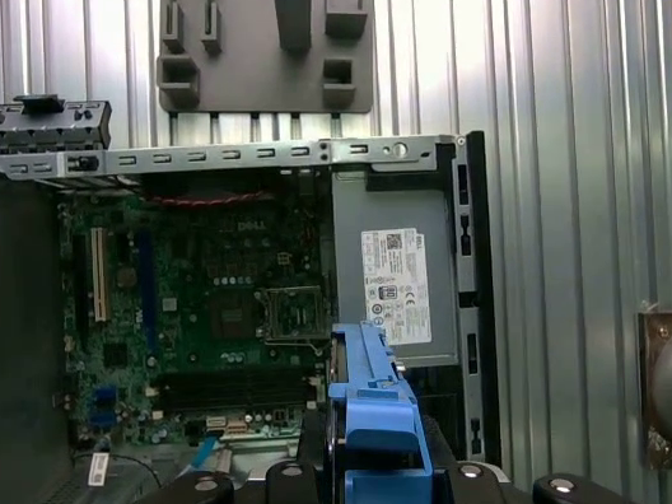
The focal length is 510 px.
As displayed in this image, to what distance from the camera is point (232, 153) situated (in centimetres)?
31.9

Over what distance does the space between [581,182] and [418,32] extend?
22.5 centimetres

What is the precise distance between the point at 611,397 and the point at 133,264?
19.28 inches

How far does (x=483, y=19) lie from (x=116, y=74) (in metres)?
0.370

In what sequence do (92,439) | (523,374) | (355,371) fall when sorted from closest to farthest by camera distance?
(355,371) → (92,439) → (523,374)

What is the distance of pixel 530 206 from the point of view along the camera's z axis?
506 mm

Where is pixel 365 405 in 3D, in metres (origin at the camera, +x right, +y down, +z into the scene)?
(0.008, 0.038, 0.127)

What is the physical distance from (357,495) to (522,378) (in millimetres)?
437

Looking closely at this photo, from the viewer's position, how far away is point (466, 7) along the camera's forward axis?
50.2cm

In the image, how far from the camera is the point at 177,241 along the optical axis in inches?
18.49

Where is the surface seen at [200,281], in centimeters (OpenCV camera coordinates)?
(-12.6, 2.8, 47.1)

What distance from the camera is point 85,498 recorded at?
41.4cm

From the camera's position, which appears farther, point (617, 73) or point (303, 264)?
point (617, 73)

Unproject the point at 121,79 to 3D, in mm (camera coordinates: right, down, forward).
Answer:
(-210, -169, 488)

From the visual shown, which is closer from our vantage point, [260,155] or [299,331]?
[260,155]

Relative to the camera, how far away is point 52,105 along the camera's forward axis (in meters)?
0.357

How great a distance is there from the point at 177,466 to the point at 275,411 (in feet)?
0.337

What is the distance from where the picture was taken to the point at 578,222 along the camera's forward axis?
0.508 metres

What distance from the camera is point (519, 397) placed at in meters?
0.505

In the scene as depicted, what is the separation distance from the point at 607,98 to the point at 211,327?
45.8 centimetres

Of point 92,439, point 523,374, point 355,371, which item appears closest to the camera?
point 355,371

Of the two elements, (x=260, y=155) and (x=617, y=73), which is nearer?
(x=260, y=155)

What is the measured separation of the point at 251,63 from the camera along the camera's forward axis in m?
0.484
